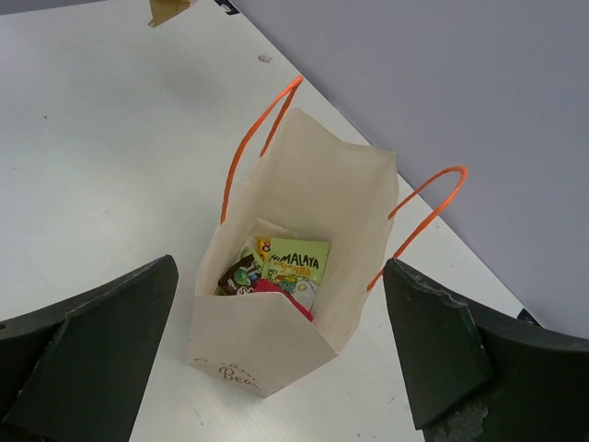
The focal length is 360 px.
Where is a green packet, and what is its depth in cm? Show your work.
Pixel: (295, 264)
Edge pixels: (266, 262), (321, 277)
Size in pixels = √((321 - 266)² + (277 - 262)²) = 57 px
Real size ≈ 7.9 cm
Depth = focal length · real size / size in pixels = 360 · 7.9 / 57 = 49.9 cm
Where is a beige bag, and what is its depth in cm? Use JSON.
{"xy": [322, 188], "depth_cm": 41.1}
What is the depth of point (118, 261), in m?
0.488
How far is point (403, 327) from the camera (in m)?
0.125
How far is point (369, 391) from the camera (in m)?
0.499
